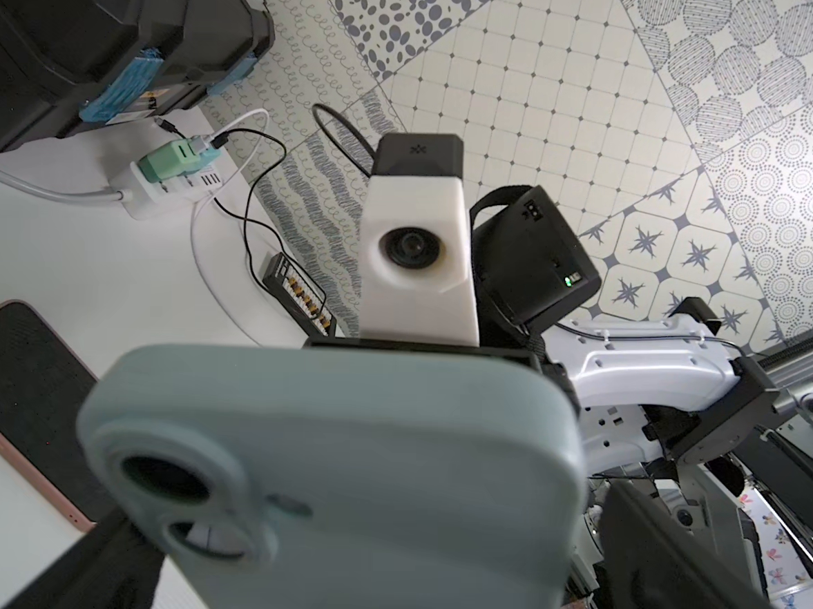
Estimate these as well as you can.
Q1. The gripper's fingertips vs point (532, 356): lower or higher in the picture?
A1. lower

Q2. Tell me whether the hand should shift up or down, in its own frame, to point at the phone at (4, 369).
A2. down

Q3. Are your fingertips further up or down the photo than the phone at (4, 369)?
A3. down

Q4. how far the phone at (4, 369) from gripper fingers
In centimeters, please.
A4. 30.3 cm

